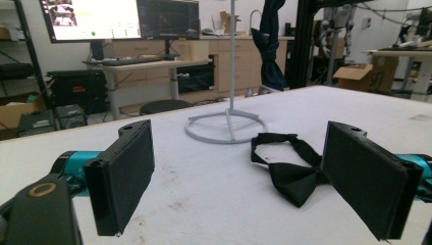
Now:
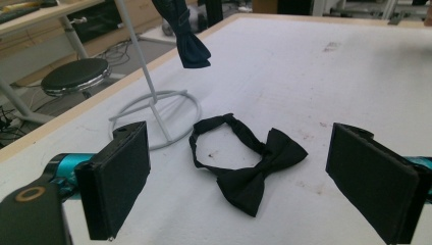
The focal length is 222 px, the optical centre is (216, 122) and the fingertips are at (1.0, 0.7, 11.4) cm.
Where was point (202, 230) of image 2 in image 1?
[243, 201]
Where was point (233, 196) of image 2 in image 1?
[282, 183]
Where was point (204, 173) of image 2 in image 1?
[258, 167]
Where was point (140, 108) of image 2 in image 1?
[217, 114]
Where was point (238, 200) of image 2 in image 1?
[286, 187]
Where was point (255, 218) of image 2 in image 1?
[299, 209]
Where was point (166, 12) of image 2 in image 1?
[260, 44]
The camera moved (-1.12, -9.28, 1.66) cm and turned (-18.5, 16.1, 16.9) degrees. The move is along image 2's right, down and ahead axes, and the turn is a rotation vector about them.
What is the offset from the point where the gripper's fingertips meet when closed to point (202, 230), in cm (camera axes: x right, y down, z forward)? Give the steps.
In image 1: (243, 201)
Lens distortion: small
Without the rotation = (243, 201) rotated by (18.5, -16.1, -16.9) degrees = (191, 125)
Shift in y = 125 - 230 = -105 px
Pixels from centre = 125 - 122 = 3 px
Depth = (focal length * move down - pixels from centre * move ahead) / shift = (222 * (-9.28) - 3 * 1.66) / (-105) = (-2060.16 - 4.98) / (-105) = -2065.14 / (-105) = 19.7 cm
Right of the camera = (x - centre x) * depth / focal length = (202 - 216) * 19.7 / 222 = -1.2 cm
Down from the camera = (y - centre y) * depth / focal length = (230 - 122) * 19.7 / 222 = 9.6 cm
Offset = (right, down, depth) - fingertips = (-1.2, 9.6, 19.7) - (1.0, 0.7, 11.4) = (-2.2, 8.9, 8.3) cm
Between the fingers? no
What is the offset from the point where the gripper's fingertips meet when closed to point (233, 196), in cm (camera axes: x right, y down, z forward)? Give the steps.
In image 1: (282, 183)
Lens distortion: small
Without the rotation = (282, 183) rotated by (18.5, -16.1, -16.9) degrees = (221, 98)
Shift in y = 98 - 196 = -98 px
Pixels from centre = 98 - 122 = -24 px
Depth = (focal length * move down - pixels from centre * move ahead) / shift = (222 * (-9.28) - (-24) * 1.66) / (-98) = (-2060.16 - (-39.84)) / (-98) = -2020.32 / (-98) = 20.6 cm
Right of the camera = (x - centre x) * depth / focal length = (233 - 216) * 20.6 / 222 = 1.6 cm
Down from the camera = (y - centre y) * depth / focal length = (196 - 122) * 20.6 / 222 = 6.9 cm
Offset = (right, down, depth) - fingertips = (1.6, 6.9, 20.6) - (1.0, 0.7, 11.4) = (0.6, 6.2, 9.2) cm
Between the fingers? no
